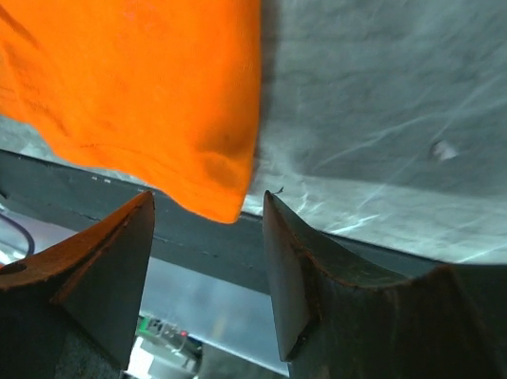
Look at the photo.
The distance separating the orange cloth at 108,39 from the fingertips is 0.070 m.
